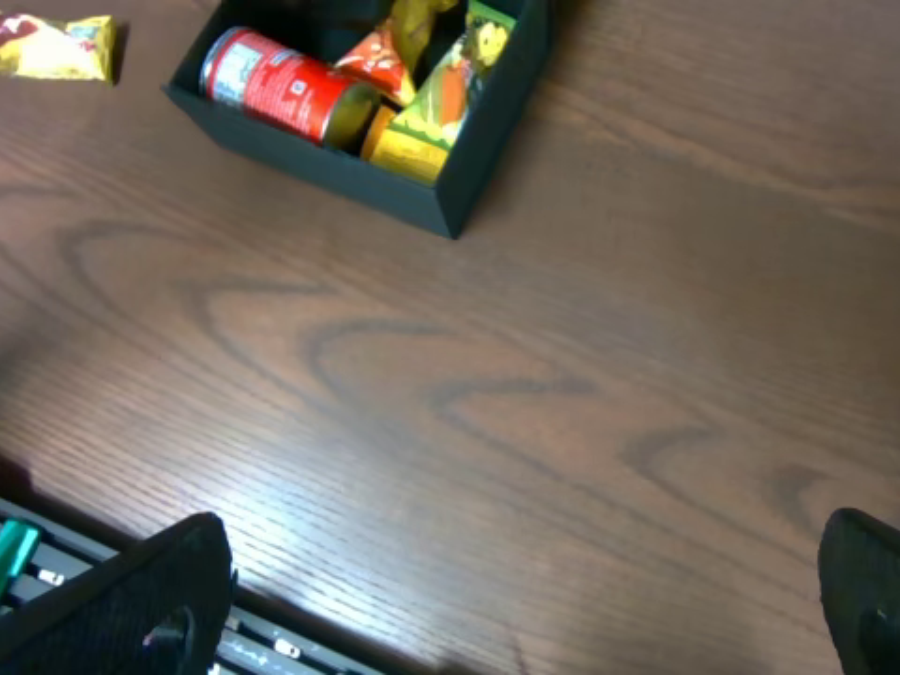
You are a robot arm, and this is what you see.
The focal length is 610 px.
Depth comparison of the red can and the yellow snack packet at pixel (23, 45): the farther is the yellow snack packet.
Measured across, the red can comes to 5 cm.
The length of the red can is about 11 cm.
